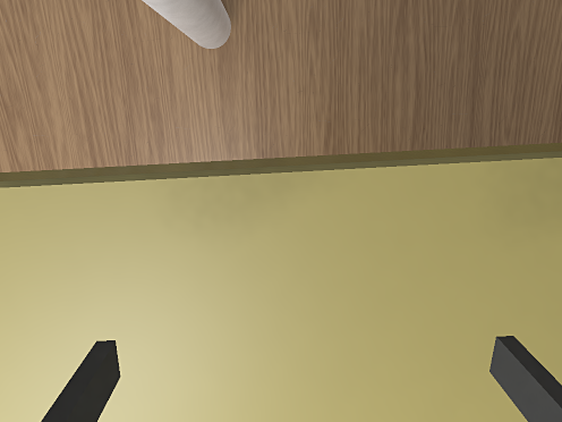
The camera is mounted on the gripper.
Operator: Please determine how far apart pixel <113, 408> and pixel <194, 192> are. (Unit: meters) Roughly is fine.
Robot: 0.10 m
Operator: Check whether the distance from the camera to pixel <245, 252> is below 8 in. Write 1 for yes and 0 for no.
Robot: 1
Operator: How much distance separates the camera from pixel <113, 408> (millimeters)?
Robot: 169 mm
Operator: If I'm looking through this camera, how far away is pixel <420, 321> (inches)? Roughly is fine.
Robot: 6 in
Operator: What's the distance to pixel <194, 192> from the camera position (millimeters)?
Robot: 147 mm
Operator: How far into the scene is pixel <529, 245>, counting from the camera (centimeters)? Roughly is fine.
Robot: 16 cm
